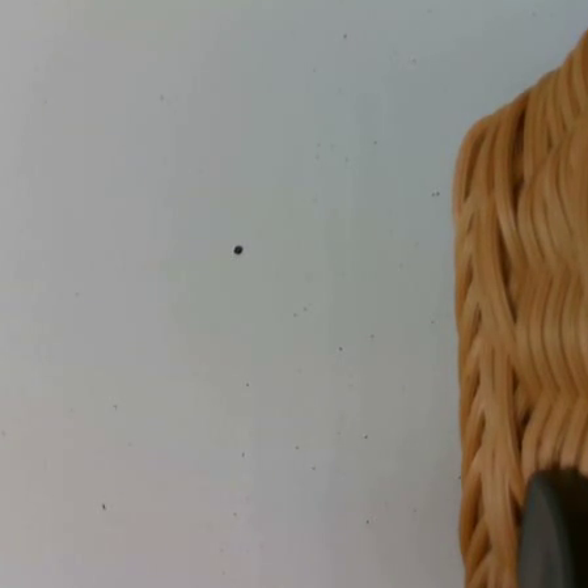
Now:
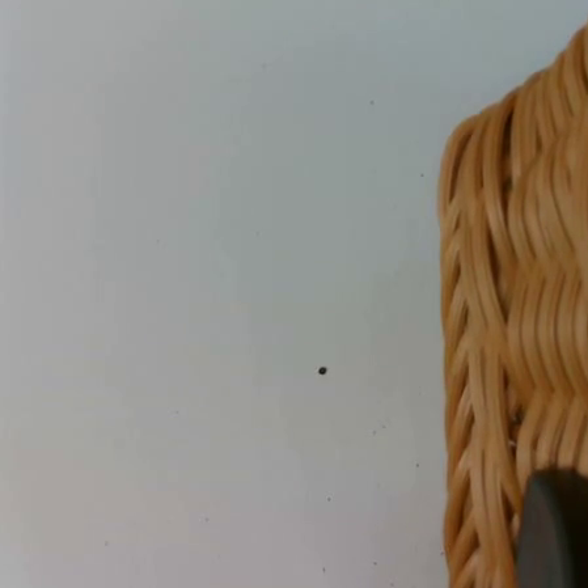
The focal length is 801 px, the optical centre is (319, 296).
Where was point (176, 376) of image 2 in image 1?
[75, 256]
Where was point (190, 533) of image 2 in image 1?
[98, 422]
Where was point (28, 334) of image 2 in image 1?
out of view
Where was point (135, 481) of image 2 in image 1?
[34, 369]
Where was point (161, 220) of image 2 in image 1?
[51, 83]
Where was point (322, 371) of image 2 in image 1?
[239, 251]
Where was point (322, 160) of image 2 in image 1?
[234, 18]
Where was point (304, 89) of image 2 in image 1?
out of view
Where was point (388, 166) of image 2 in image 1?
[307, 27]
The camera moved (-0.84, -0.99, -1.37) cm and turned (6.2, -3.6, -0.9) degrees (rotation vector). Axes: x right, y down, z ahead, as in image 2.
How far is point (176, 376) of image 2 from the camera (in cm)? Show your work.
Match in image 1: (75, 256)
Lens distortion: small
With the camera's turn undone = (75, 256) rotated by (-6.2, 3.6, 0.9) degrees = (129, 339)
Disparity in x = 129 - 176 = -47 px
Pixels from centre = 129 - 319 = -190 px
Depth = (focal length * move right - pixels from centre * move ahead) / disparity = (801 * (-0.84) - (-190) * (-1.37)) / (-47) = (-672.84 - 260.3) / (-47) = -933.14 / (-47) = 19.9 cm
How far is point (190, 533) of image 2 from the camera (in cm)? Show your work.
Match in image 1: (98, 422)
Lens distortion: small
With the camera's turn undone = (98, 422) rotated by (-6.2, 3.6, 0.9) degrees = (144, 507)
Disparity in x = 144 - 190 = -46 px
Pixels from centre = 144 - 319 = -175 px
Depth = (focal length * move right - pixels from centre * move ahead) / disparity = (801 * (-0.84) - (-175) * (-1.37)) / (-46) = (-672.84 - 239.75) / (-46) = -912.59 / (-46) = 19.8 cm
